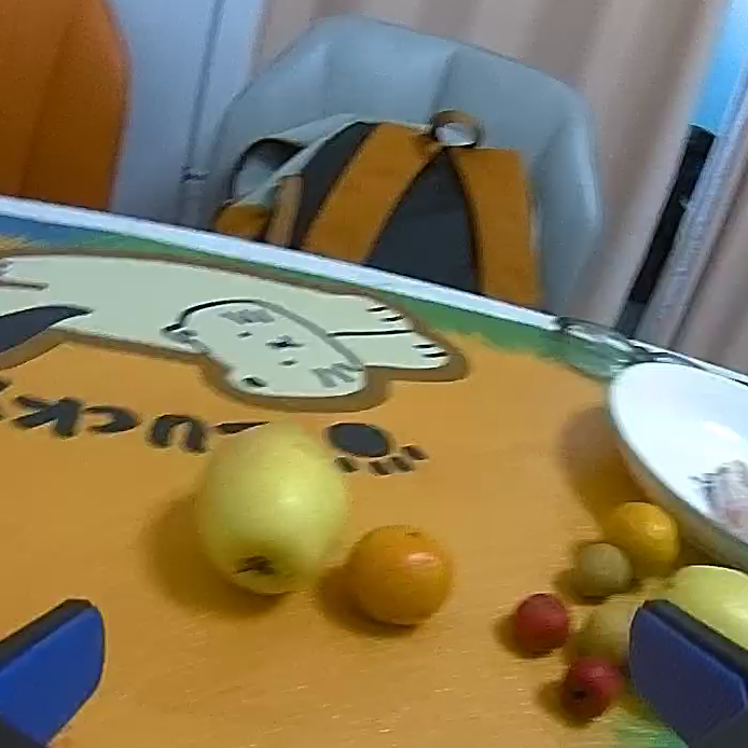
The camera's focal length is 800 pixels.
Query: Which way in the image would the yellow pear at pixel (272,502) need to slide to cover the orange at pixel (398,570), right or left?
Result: Right.
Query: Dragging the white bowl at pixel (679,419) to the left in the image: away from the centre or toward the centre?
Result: Toward the centre.
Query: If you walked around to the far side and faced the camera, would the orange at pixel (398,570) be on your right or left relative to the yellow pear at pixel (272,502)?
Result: Left.
